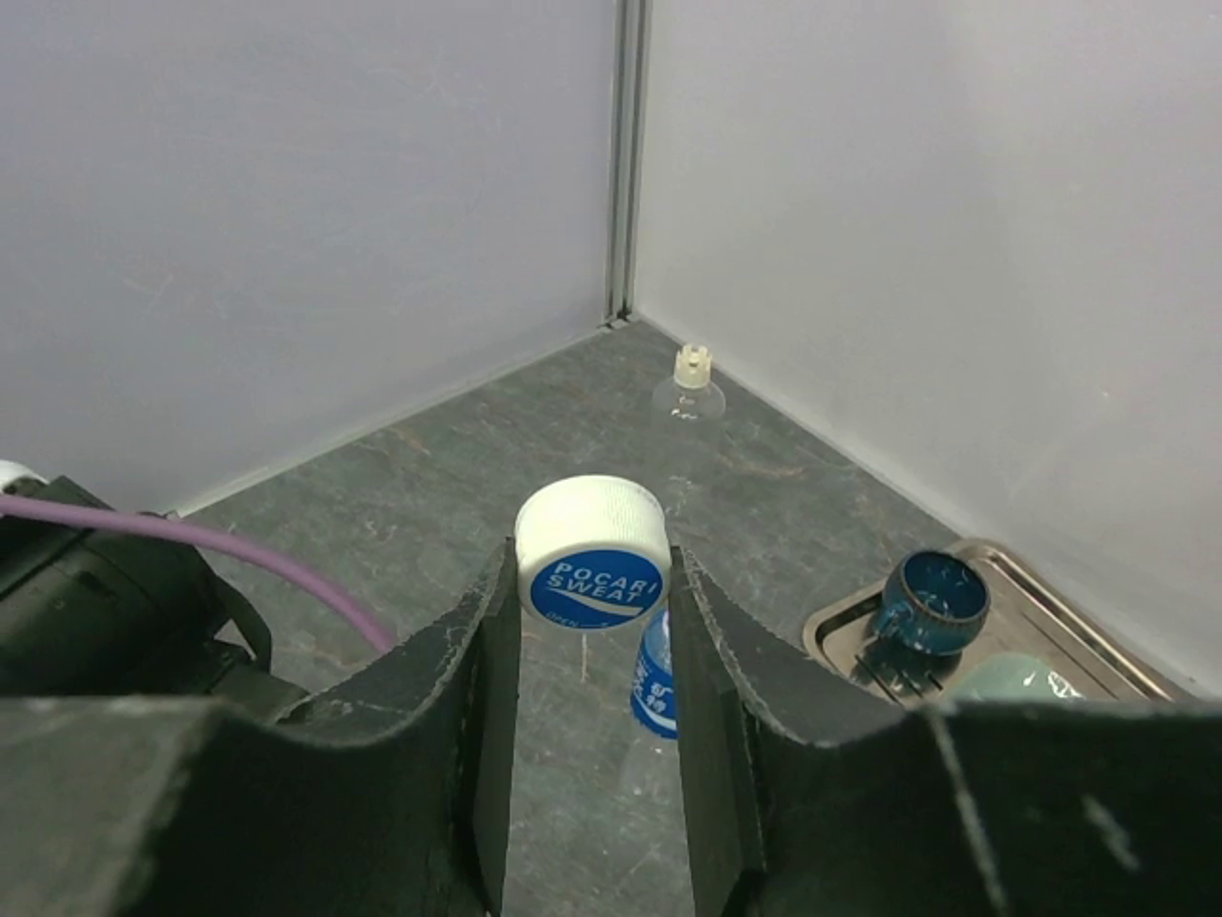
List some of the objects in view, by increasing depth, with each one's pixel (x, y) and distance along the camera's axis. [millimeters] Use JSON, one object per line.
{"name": "dark teal cup", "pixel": [934, 602], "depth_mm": 666}
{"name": "clear plastic bottle", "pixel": [688, 409], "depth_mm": 694}
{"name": "metal tray", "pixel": [1026, 616], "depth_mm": 699}

